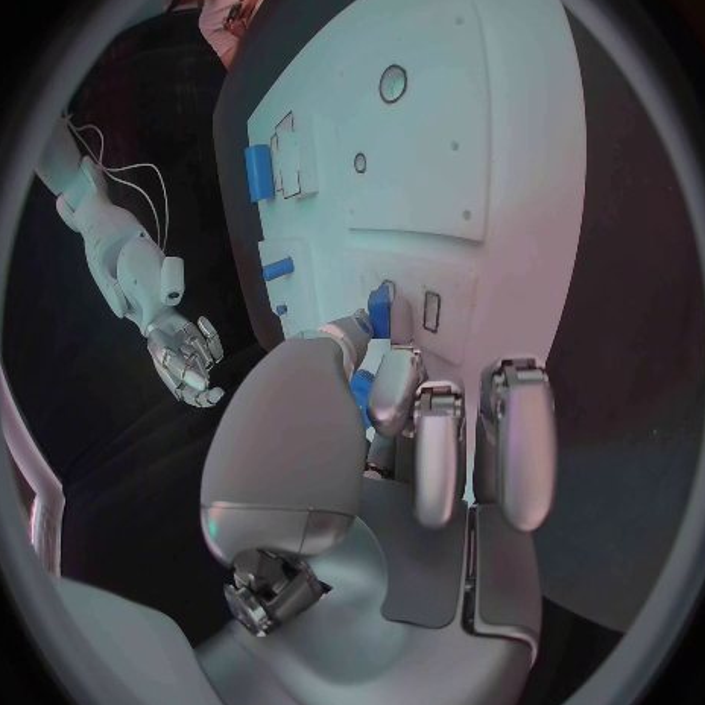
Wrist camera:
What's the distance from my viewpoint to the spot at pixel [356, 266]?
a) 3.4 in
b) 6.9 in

b

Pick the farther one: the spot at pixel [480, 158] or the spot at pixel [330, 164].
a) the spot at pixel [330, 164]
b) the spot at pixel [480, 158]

a

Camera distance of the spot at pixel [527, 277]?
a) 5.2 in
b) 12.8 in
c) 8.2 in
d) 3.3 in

d

